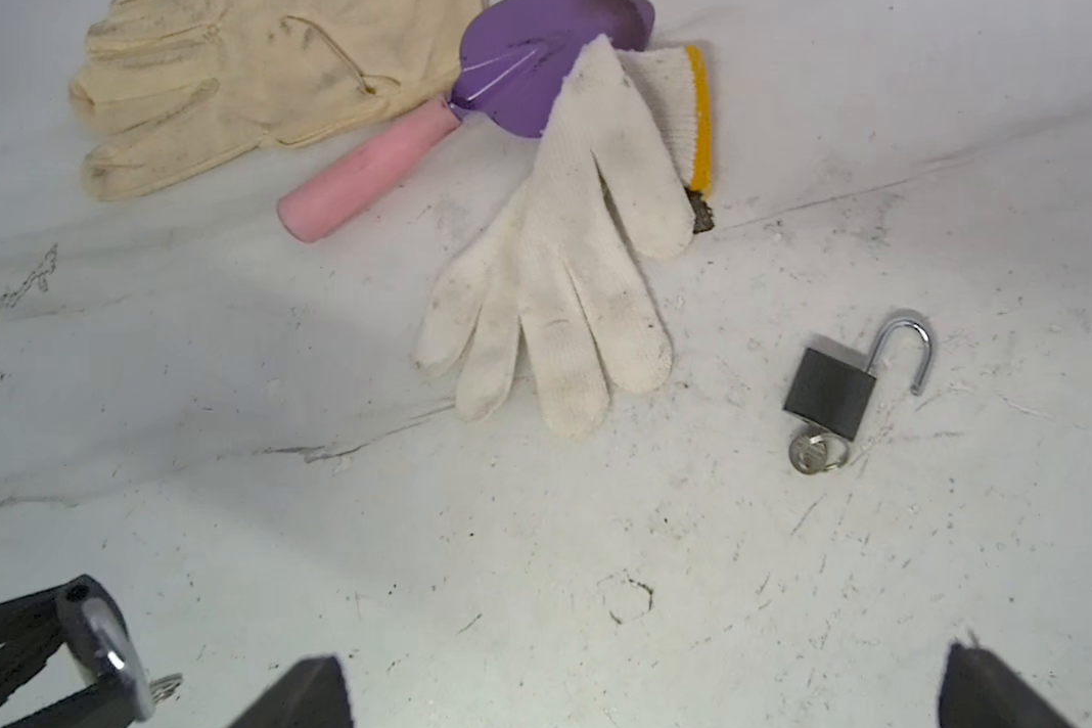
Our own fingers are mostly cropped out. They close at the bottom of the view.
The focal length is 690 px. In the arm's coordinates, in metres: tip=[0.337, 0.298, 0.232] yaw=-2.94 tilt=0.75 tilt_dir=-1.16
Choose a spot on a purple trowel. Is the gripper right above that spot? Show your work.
Purple trowel: at (528, 36)
Going straight down, the gripper lands at: (726, 555)
Offset right in the image ≈ -0.084 m
Offset up in the image ≈ 0.227 m
Image right, in the arm's axes = (cos(yaw), sin(yaw)) = (cos(-2.94), sin(-2.94)) = (-0.980, -0.200)
Image up, in the arm's axes = (-sin(yaw), cos(yaw)) = (0.200, -0.980)
Move = offset right · image right + offset up · image up = -0.084 · (-0.980, -0.200) + 0.227 · (0.200, -0.980) = (0.128, -0.206) m
New position = tip + move = (0.337, 0.298) + (0.128, -0.206) = (0.465, 0.092) m
Distance to move = √(0.128² + (-0.206)²) = 0.243 m
Lined up (within 0.02 m)? 0.243 ≥ 0.02, so no
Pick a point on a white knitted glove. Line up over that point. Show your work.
White knitted glove: at (548, 278)
Going straight down, the gripper lands at: (726, 555)
Offset right in the image ≈ -0.075 m
Offset up in the image ≈ 0.114 m
Image right, in the arm's axes = (cos(yaw), sin(yaw)) = (cos(-2.94), sin(-2.94)) = (-0.980, -0.200)
Image up, in the arm's axes = (-sin(yaw), cos(yaw)) = (0.200, -0.980)
Move = offset right · image right + offset up · image up = -0.075 · (-0.980, -0.200) + 0.114 · (0.200, -0.980) = (0.096, -0.097) m
New position = tip + move = (0.337, 0.298) + (0.096, -0.097) = (0.433, 0.201) m
Distance to move = √(0.096² + (-0.097)²) = 0.136 m
Already lined up (within 0.02 m)? 0.136 ≥ 0.02, so no
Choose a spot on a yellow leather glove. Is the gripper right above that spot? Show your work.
Yellow leather glove: at (282, 36)
Going straight down, the gripper lands at: (726, 555)
Offset right in the image ≈ -0.233 m
Offset up in the image ≈ 0.256 m
Image right, in the arm's axes = (cos(yaw), sin(yaw)) = (cos(-2.94), sin(-2.94)) = (-0.980, -0.200)
Image up, in the arm's axes = (-sin(yaw), cos(yaw)) = (0.200, -0.980)
Move = offset right · image right + offset up · image up = -0.233 · (-0.980, -0.200) + 0.256 · (0.200, -0.980) = (0.280, -0.204) m
New position = tip + move = (0.337, 0.298) + (0.280, -0.204) = (0.617, 0.094) m
Distance to move = √(0.280² + (-0.204)²) = 0.346 m
Lined up (within 0.02 m)? 0.346 ≥ 0.02, so no
